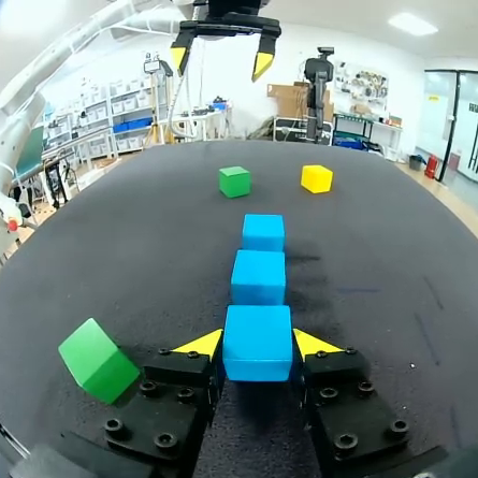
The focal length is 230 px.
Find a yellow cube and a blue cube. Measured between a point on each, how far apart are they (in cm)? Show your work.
Yellow cube: at (317, 177), depth ≈ 28.6 cm
Blue cube: at (257, 333), depth ≈ 9.5 cm
Gap in the image plane ≈ 15.1 cm
Depth gap = 28.6 - 9.5 = 19.1 cm
Distance = sqrt(gap in the image plane^2 + depth gap^2) = sqrt(15.1^2 + 19.1^2) = 24.3 cm
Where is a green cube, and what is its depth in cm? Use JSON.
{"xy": [92, 359], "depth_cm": 7.4}
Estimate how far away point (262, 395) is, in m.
0.099
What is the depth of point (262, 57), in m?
0.196
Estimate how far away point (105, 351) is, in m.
0.079
